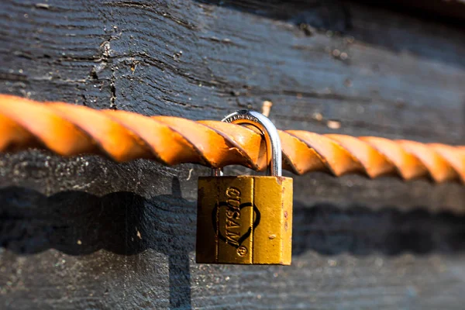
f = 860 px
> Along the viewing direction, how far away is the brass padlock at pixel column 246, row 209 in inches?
13.9
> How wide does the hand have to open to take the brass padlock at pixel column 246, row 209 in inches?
1.5
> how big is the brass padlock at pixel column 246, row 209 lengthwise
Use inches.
2.4
